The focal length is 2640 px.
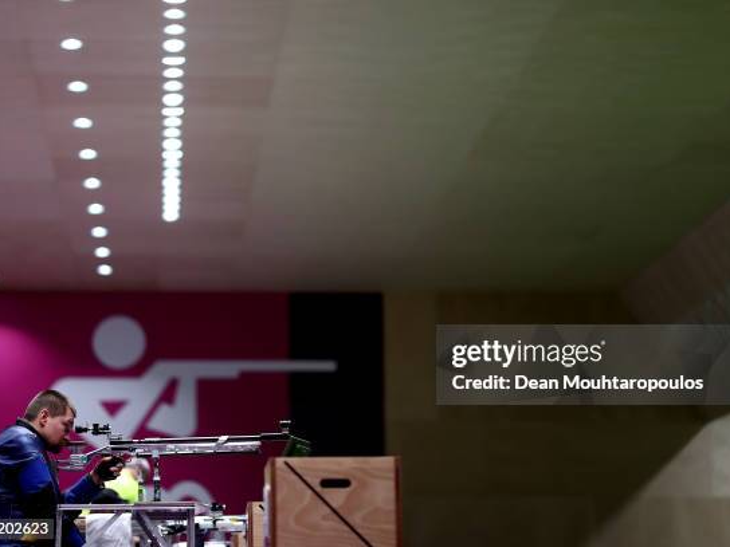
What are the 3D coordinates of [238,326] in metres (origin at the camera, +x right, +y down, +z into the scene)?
(-0.91, 0.38, 18.95)

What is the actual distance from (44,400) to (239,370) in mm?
9319

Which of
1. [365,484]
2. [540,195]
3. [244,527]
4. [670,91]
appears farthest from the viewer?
[540,195]

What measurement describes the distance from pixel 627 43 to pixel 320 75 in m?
1.51

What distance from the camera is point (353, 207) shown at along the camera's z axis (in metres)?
16.1

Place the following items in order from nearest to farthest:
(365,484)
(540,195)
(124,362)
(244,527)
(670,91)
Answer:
(365,484)
(244,527)
(670,91)
(540,195)
(124,362)

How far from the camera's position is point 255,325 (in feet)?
62.3

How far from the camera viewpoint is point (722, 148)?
47.5 ft

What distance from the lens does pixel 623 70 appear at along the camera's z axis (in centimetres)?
1203

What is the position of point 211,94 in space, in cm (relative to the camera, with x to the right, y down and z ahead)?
(-73, -85, 1247)

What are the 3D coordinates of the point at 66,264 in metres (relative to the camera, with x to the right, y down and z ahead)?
(-1.99, -0.06, 17.64)

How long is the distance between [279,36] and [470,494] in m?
8.24

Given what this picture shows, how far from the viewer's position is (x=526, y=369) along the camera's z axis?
17.2m

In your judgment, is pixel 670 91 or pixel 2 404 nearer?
pixel 670 91

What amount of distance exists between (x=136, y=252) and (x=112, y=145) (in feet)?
11.5

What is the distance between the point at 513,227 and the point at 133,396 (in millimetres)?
3323

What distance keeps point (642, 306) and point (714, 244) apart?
1.76 meters

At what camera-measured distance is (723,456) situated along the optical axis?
1866cm

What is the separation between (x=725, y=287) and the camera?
686 inches

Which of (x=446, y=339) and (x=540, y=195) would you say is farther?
(x=446, y=339)

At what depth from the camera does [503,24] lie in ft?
35.6

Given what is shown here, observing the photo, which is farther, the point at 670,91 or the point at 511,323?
the point at 511,323

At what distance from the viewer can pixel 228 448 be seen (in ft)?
31.6
